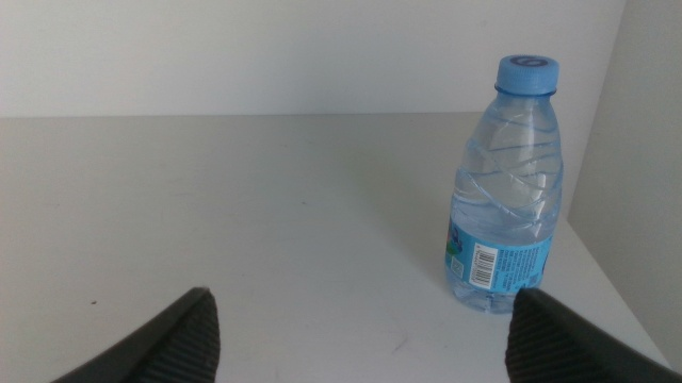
Prompt: If the camera wanted to lean toward the bottle seen at (x=509, y=171), which way would it lean, left or right?
Response: Right

Prompt: Is the blue cap seen at (x=526, y=72) neither right of the centre nor in the exact middle of the photo?
Response: No

Prompt: Which would less easily pass through a narrow gap, the blue cap seen at (x=526, y=72) or the bottle seen at (x=509, y=171)?
Response: The bottle

